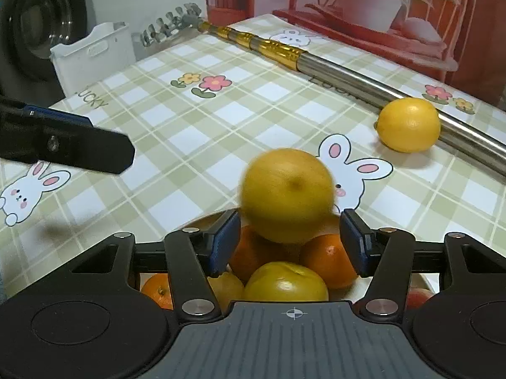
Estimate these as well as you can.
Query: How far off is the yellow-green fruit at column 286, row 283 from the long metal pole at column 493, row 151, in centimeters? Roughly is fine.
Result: 25 centimeters
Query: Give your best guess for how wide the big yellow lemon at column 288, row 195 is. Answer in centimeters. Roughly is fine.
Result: 5 centimeters
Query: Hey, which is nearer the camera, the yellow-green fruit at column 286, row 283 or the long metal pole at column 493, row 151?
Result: the yellow-green fruit
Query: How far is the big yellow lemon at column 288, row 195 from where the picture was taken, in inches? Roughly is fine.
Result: 5 inches
